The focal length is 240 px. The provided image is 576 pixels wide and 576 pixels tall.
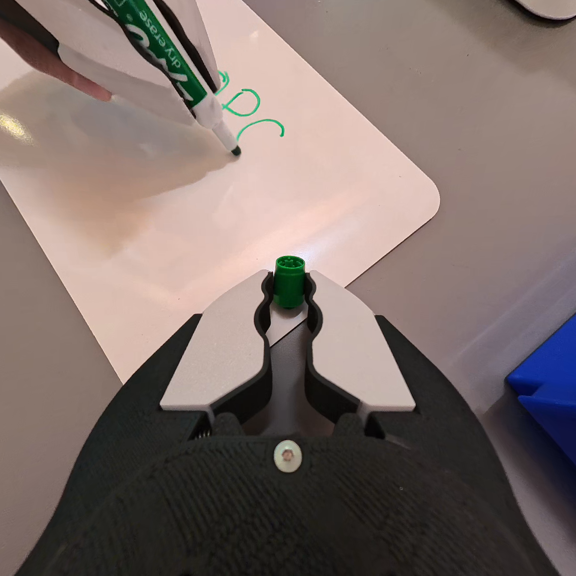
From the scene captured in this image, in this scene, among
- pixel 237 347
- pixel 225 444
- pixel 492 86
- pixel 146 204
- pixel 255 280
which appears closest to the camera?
pixel 225 444

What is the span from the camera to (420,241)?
15.9 cm

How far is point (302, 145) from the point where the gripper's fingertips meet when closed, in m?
0.10

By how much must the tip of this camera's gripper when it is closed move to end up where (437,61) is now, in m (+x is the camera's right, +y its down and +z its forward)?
(0.123, -0.179, 0.055)

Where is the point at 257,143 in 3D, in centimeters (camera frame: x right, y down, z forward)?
(-2.2, -10.4, 17.3)

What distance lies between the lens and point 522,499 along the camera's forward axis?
0.407 ft

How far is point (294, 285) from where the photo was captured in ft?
0.41

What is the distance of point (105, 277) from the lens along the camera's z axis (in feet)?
0.48

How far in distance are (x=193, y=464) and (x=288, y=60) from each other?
263mm

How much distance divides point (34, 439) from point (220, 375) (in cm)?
13.3

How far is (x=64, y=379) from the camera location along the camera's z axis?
13.2cm

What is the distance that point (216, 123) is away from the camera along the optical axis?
0.14 metres

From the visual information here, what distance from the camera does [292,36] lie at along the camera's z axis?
0.660 ft

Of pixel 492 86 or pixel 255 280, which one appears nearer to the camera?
pixel 255 280

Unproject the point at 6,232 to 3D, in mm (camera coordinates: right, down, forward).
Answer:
(-176, -35, 151)

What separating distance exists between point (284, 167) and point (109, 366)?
164 mm

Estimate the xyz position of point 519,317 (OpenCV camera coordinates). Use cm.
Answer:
(14.1, 1.8, 14.8)

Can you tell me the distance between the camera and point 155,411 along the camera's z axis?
6.2cm

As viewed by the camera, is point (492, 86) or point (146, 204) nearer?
point (146, 204)

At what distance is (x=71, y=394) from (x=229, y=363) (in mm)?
117

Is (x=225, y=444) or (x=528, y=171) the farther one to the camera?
(x=528, y=171)

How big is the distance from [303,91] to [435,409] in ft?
0.73

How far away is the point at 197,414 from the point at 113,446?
0.72 inches

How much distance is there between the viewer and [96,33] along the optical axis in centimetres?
10.0

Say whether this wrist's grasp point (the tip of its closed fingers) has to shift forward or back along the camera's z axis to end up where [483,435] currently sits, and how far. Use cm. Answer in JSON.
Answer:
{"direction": "back", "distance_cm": 8.8}

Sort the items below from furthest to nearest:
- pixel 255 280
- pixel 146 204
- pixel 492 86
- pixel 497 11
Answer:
pixel 497 11 → pixel 492 86 → pixel 146 204 → pixel 255 280

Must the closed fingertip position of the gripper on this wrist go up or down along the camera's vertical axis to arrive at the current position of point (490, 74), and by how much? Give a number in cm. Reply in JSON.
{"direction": "up", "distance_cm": 16.6}
